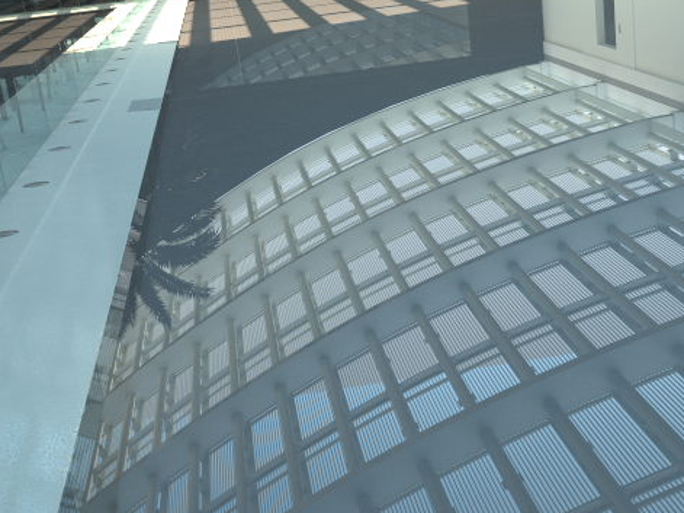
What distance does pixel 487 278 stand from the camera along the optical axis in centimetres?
604

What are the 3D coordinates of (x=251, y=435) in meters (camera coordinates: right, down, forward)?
(-0.32, 0.64, 4.47)

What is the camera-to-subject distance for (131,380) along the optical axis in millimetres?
5229

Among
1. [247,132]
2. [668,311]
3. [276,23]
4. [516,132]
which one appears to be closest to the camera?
[668,311]

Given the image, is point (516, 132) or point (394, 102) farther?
point (394, 102)

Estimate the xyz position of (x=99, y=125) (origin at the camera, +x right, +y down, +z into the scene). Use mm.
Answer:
(-2373, -1263, 12759)

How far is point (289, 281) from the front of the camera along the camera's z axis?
6.42 metres

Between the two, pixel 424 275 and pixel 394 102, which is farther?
pixel 394 102

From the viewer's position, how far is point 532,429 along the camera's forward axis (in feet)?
13.8

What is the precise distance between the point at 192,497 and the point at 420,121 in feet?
23.6

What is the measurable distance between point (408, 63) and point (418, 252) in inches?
346

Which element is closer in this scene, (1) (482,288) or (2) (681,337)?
(2) (681,337)

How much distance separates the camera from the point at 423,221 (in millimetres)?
7322

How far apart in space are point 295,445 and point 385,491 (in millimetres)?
546

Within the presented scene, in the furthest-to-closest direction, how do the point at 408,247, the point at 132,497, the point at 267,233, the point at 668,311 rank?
the point at 267,233
the point at 408,247
the point at 668,311
the point at 132,497

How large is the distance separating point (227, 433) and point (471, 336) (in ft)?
4.02

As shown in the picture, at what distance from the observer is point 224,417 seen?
184 inches

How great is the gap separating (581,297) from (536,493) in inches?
77.4

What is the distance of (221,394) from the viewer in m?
4.93

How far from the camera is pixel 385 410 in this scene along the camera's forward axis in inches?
179

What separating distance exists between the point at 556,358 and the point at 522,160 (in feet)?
13.2

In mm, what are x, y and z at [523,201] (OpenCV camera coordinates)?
(1077, -322, 7521)

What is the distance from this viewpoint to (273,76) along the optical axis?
50.7 feet
